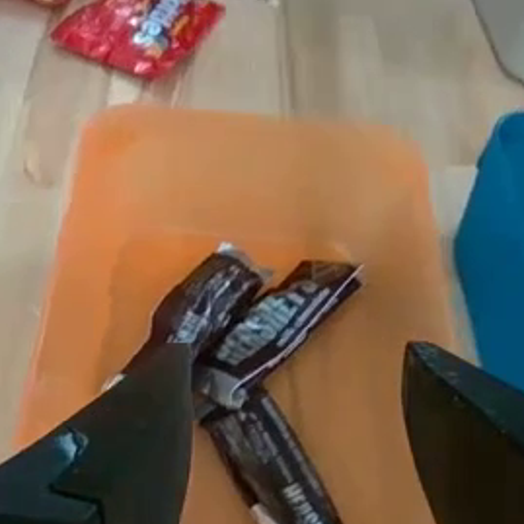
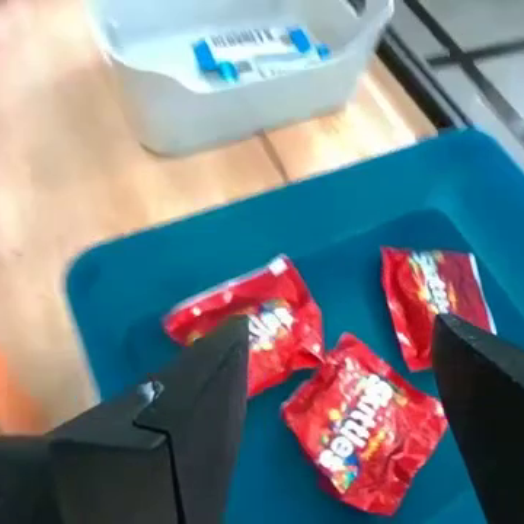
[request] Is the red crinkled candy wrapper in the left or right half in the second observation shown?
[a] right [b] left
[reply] [a]
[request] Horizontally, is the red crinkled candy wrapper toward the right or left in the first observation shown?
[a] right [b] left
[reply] [b]
